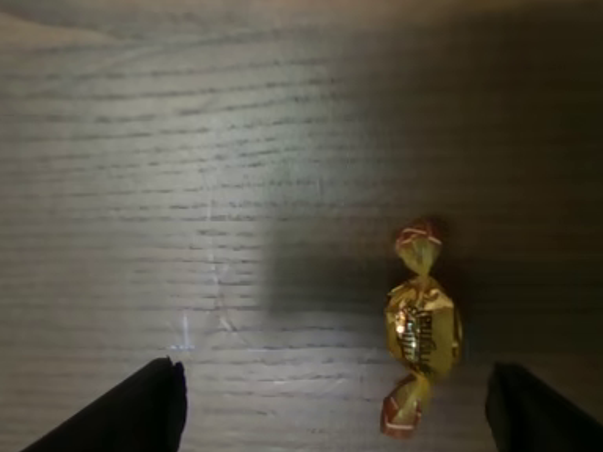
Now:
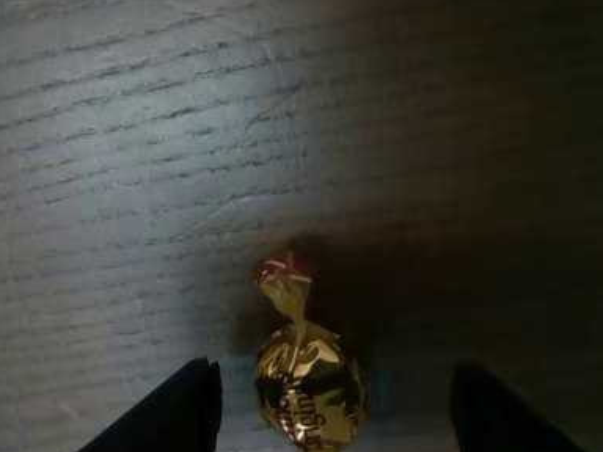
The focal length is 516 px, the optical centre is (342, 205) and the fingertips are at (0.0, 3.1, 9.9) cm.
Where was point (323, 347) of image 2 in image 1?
[441, 294]
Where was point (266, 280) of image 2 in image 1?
[402, 243]
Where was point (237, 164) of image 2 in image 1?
[391, 158]
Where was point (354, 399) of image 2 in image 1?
[456, 336]
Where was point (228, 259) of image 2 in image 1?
[371, 225]
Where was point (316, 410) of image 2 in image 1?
[431, 338]
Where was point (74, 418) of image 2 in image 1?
[228, 331]
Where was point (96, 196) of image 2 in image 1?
[285, 166]
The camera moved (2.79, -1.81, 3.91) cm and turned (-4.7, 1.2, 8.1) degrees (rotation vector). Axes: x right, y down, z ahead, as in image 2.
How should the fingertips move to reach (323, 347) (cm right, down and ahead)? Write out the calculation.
In image 1: (441, 294)
Lens distortion: small
Corrected for the turn = (441, 294) rotated by (4.7, -1.2, -8.1) degrees = (437, 237)
Parallax in x = 437 - 323 = 114 px
Pixels from centre = 437 - 342 = 95 px
Depth = (focal length * move right - pixels from centre * move ahead) / parallax = (516 * 2.79 - 95 * 3.91) / 114 = (1439.64 - 371.45) / 114 = 1068.19 / 114 = 9.4 cm
Right of the camera = (x - centre x) * depth / focal length = (323 - 342) * 9.4 / 516 = -0.3 cm
Down from the camera = (y - centre y) * depth / focal length = (347 - 205) * 9.4 / 516 = 2.6 cm
Offset = (right, down, depth) - fingertips = (-0.3, 2.6, 9.4) - (0.0, 3.1, 9.9) = (-0.3, -0.5, -0.5) cm
Is that point where the fingertips would close? yes
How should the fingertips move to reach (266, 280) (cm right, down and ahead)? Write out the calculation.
In image 1: (402, 243)
Lens distortion: small
Corrected for the turn = (402, 243) rotated by (4.7, -1.2, -8.1) degrees = (393, 193)
Parallax in x = 393 - 266 = 127 px
Pixels from centre = 393 - 342 = 51 px
Depth = (focal length * move right - pixels from centre * move ahead) / parallax = (516 * 2.79 - 51 * 3.91) / 127 = (1439.64 - 199.41) / 127 = 1240.23 / 127 = 9.8 cm
Right of the camera = (x - centre x) * depth / focal length = (266 - 342) * 9.8 / 516 = -1.4 cm
Down from the camera = (y - centre y) * depth / focal length = (280 - 205) * 9.8 / 516 = 1.4 cm
Offset = (right, down, depth) - fingertips = (-1.4, 1.4, 9.8) - (0.0, 3.1, 9.9) = (-1.4, -1.7, -0.1) cm
Is that point where the fingertips would close? maybe
